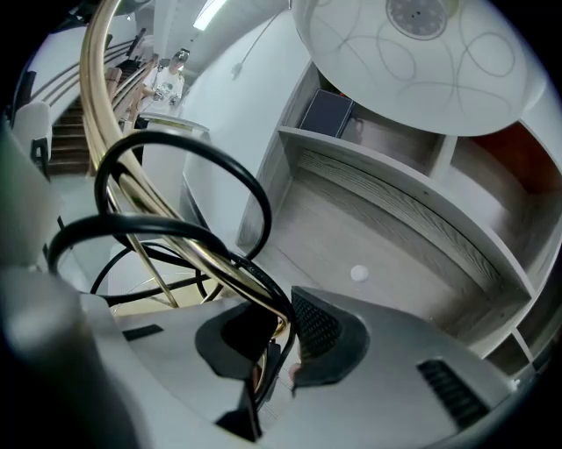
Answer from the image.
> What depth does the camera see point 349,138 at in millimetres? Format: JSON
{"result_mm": 288}
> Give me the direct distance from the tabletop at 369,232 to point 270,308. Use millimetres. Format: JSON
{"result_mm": 293}
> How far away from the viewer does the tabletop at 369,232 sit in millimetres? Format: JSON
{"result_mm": 287}
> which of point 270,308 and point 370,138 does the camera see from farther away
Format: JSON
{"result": "point 370,138"}
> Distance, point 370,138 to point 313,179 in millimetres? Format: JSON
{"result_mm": 181}
